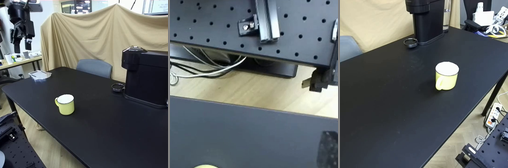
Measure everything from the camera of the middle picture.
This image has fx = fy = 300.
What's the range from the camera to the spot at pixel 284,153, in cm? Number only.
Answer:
52.8
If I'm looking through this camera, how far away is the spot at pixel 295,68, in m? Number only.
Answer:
1.252
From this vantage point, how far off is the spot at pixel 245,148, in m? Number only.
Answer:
0.526
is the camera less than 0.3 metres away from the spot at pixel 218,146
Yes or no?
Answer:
no
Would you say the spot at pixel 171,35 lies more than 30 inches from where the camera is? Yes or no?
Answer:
no
